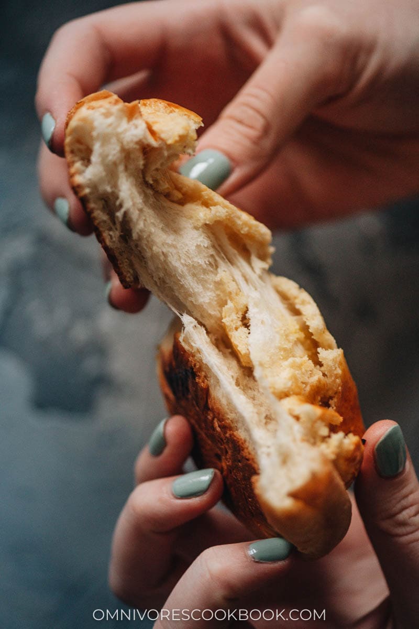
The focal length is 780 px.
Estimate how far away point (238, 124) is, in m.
0.265
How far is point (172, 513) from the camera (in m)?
0.257
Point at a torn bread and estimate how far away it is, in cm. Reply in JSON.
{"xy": [222, 324], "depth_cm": 22.1}
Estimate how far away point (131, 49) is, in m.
0.322
